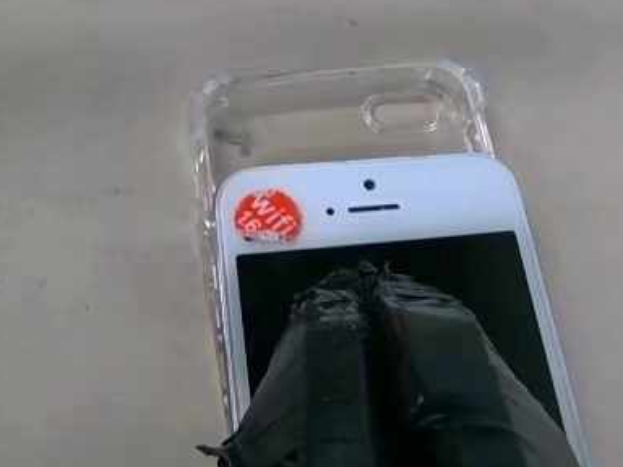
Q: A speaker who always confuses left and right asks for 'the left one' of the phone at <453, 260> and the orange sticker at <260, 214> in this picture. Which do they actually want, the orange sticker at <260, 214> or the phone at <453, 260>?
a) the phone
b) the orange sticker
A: a
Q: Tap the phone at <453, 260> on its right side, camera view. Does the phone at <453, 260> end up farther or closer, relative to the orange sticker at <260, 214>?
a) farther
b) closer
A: b
